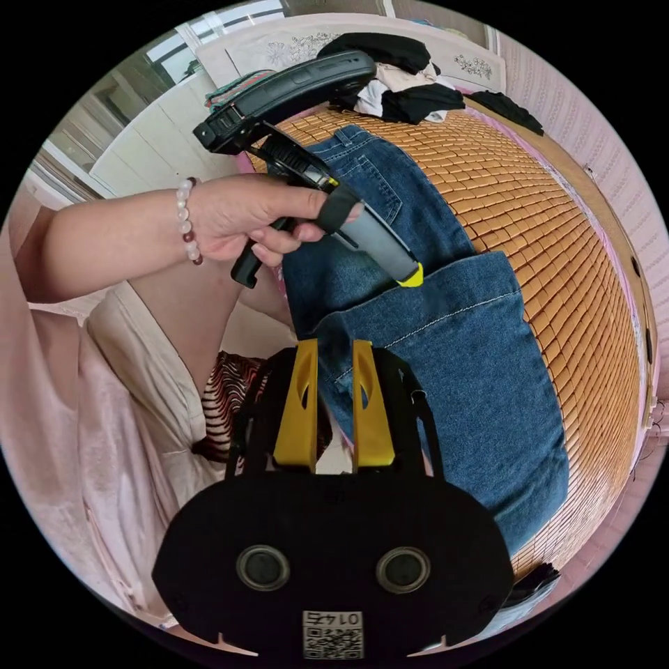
Out of the point at (234,400) and the point at (203,437), the one further from the camera is the point at (234,400).
Seen from the camera, the point at (205,363) lies at a depth of 25 cm.
For the point at (173,395) versus the point at (216,428), the deeper object is the point at (216,428).
